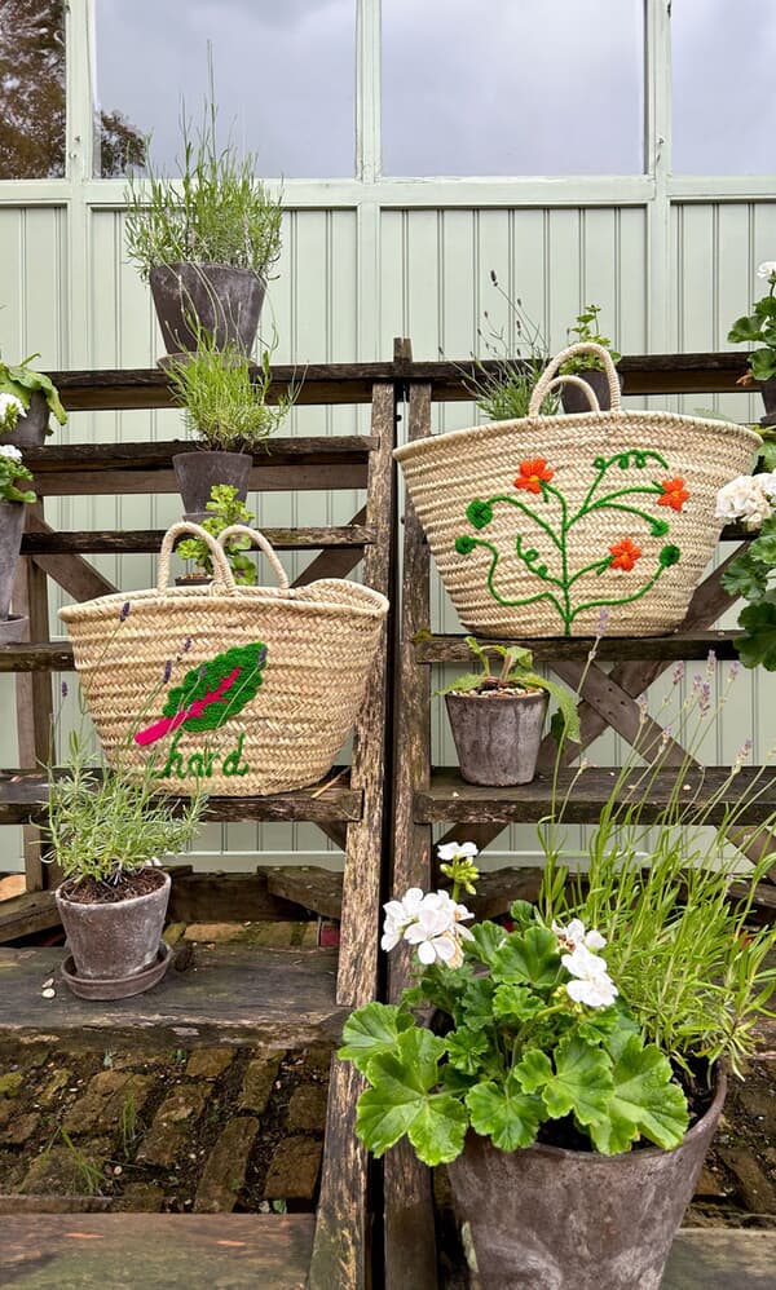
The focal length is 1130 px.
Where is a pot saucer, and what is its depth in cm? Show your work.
Pixel: (118, 983)
Edge pixels: (69, 986), (166, 970)
Span in pixels = sqrt((166 - 69)**2 + (986 - 970)**2) = 98 px
Actual span ~ 11.3 cm
Depth = focal length * actual span / span in pixels = 1130 * 11.3 / 98 = 130.3 cm
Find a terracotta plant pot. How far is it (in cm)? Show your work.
Pixel: (115, 937)
Edge pixels: (75, 966), (168, 898)
Span in pixels = sqrt((168 - 75)**2 + (966 - 898)**2) = 115 px
Actual span ~ 13.1 cm
Depth = focal length * actual span / span in pixels = 1130 * 13.1 / 115 = 128.7 cm
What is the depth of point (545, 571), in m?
1.598
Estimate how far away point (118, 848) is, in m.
1.288
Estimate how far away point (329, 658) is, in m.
1.452
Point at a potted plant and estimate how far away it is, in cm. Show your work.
Pixel: (113, 870)
Edge pixels: (76, 733), (115, 997)
Span in pixels = sqrt((115 - 76)**2 + (997 - 733)**2) = 267 px
Actual span ~ 30.7 cm
Depth = focal length * actual span / span in pixels = 1130 * 30.7 / 267 = 129.9 cm
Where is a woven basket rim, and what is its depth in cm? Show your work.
Pixel: (574, 422)
Edge pixels: (393, 450), (755, 432)
Span in pixels = sqrt((755 - 393)**2 + (450 - 432)**2) = 362 px
Actual span ~ 50.6 cm
Depth = focal length * actual span / span in pixels = 1130 * 50.6 / 362 = 158.0 cm
